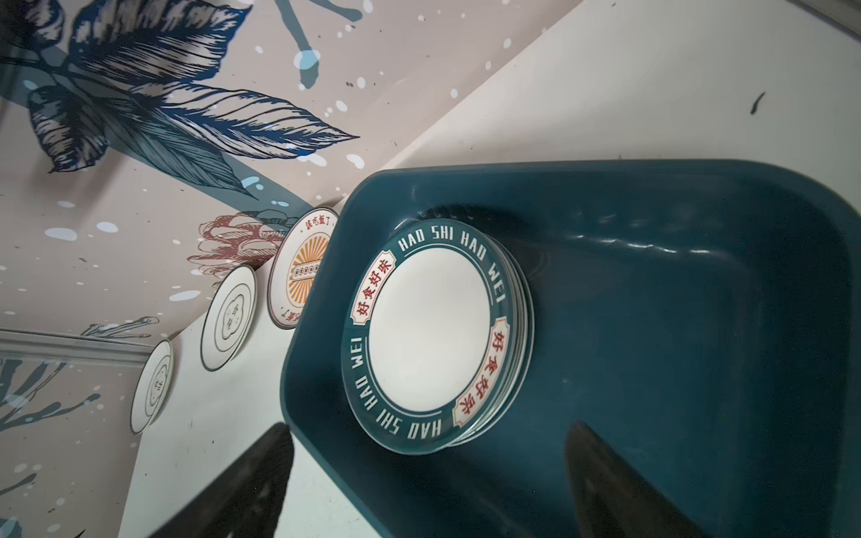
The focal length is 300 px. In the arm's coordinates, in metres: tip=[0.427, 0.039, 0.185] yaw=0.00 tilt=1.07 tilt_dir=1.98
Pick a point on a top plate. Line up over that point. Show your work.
Top plate: at (303, 247)
Where the gripper would land: (562, 430)
Gap right in the image ~ -0.346 m
Gap up in the image ~ 0.248 m
Image right, in the arm's axes = (cos(yaw), sin(yaw)) = (cos(0.00), sin(0.00)) = (1.000, 0.000)
Image up, in the arm's axes = (-sin(yaw), cos(yaw)) = (0.000, 1.000)
Move = gap right * image right + gap up * image up = -0.346 * (1.000, 0.000) + 0.248 * (0.000, 1.000) = (-0.346, 0.248) m
Goal = tip + move = (0.427, 0.039) + (-0.346, 0.248) = (0.081, 0.287) m
Distance to move = sqrt((-0.346)**2 + 0.248**2) = 0.426 m
Lined up to begin with (within 0.02 m)? 0.426 >= 0.02, so no
